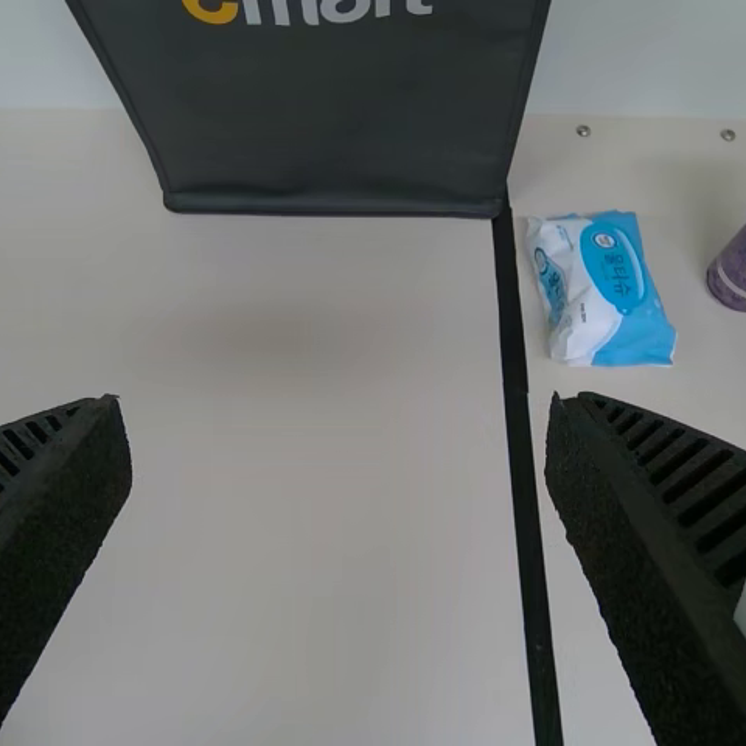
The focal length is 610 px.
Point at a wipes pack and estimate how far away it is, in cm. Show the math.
Location: (605, 294)
Edges: (581, 214), (617, 366)
Span in the image = √((617 - 581)² + (366 - 214)²) = 156 px
Real span ≈ 12.3 cm
Depth = focal length · real span / span in the image = 610 · 12.3 / 156 = 48.1 cm
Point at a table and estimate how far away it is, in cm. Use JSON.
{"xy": [303, 589], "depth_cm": 40.6}
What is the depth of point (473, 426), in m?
0.457
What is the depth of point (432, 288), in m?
0.509
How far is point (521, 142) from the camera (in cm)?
58.5
